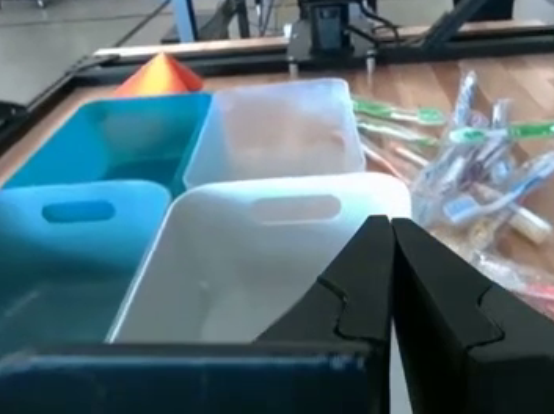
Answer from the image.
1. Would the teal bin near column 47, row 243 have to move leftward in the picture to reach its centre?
no
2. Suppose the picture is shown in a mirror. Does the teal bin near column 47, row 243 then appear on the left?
no
